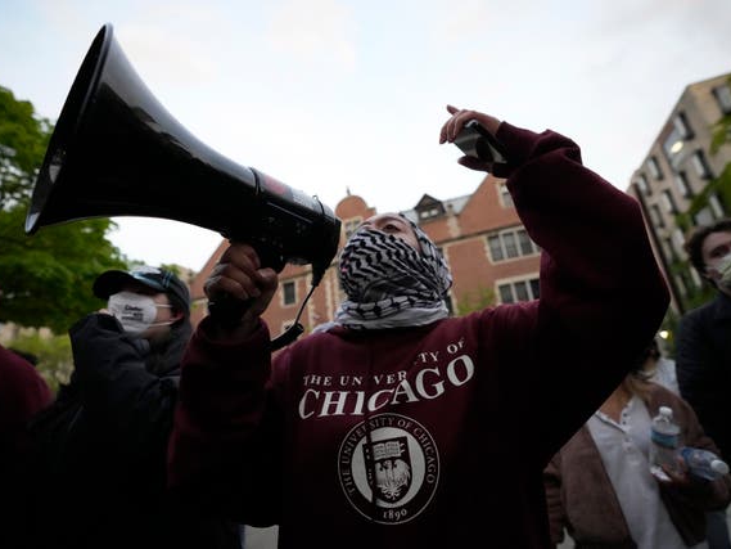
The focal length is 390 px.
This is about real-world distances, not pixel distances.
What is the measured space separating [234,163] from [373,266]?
65 cm

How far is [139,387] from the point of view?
1525 mm

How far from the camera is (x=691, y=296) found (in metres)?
23.1

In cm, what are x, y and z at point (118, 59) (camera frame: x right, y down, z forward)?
(-66, -58, 104)

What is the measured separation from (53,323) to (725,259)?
37.5ft

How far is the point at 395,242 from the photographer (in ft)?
5.27

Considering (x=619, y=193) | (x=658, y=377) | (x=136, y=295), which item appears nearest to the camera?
(x=619, y=193)

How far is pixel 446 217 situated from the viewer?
2137 cm

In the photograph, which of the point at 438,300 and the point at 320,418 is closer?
the point at 320,418

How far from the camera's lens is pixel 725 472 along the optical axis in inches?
83.3

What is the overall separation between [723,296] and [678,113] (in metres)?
28.9

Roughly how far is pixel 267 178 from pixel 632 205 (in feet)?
3.41

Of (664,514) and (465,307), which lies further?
(465,307)

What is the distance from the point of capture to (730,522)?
15.2ft

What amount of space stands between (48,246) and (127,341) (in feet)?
29.2

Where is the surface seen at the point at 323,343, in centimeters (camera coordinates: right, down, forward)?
(-17, 27, 153)

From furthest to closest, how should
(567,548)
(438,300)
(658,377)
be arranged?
(567,548), (658,377), (438,300)

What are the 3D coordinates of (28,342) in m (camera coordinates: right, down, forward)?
(-23.75, 4.80, 27.15)

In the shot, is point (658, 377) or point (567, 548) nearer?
point (658, 377)

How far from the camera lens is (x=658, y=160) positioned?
1125 inches

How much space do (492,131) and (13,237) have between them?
10.5 metres

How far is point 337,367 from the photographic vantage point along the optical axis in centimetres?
138

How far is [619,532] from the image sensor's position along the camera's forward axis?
2.28 m
